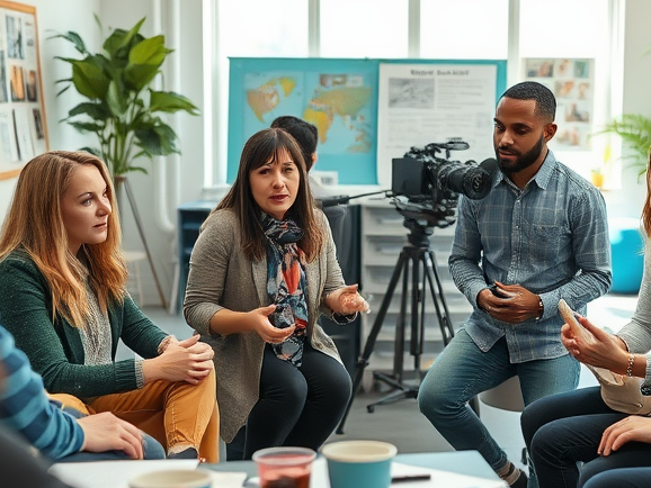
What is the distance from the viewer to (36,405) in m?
1.82

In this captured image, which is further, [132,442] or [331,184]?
[331,184]

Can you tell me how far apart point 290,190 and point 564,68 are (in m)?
4.73

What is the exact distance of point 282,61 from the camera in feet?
23.2

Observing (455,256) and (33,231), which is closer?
(33,231)

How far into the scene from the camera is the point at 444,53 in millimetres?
7542

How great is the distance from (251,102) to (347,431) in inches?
127

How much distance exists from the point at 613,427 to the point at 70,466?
1.24 metres

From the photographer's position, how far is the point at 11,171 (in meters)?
5.70

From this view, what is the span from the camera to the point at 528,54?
7488 mm

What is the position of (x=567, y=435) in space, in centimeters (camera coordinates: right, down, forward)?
(60, 48, 257)

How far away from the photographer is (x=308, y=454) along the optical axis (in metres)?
1.45

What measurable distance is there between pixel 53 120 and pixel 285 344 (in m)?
3.74

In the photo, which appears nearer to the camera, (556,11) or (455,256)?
(455,256)

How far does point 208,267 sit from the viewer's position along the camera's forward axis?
10.5ft

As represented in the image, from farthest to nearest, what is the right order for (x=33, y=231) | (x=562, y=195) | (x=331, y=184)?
(x=331, y=184), (x=562, y=195), (x=33, y=231)

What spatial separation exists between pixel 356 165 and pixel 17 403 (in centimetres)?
541

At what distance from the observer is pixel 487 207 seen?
339 cm

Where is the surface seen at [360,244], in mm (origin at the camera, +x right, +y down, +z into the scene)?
(188, 3, 5501)

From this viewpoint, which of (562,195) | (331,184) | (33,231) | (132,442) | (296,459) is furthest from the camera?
(331,184)

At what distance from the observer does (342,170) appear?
23.3 feet

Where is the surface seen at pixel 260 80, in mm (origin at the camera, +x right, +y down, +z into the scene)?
(-431, -1100, 7090)

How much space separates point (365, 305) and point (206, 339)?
1.63 feet
